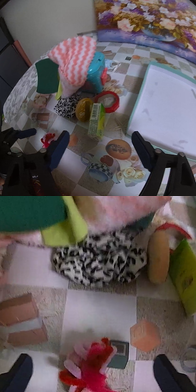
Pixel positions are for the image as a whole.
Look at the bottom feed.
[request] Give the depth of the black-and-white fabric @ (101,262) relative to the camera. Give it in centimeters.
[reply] 14.8 centimeters
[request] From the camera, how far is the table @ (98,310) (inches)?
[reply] 6.1 inches
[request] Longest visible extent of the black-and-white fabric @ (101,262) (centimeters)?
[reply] 8.7 centimeters
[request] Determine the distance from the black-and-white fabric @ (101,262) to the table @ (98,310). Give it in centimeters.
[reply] 4.3 centimeters
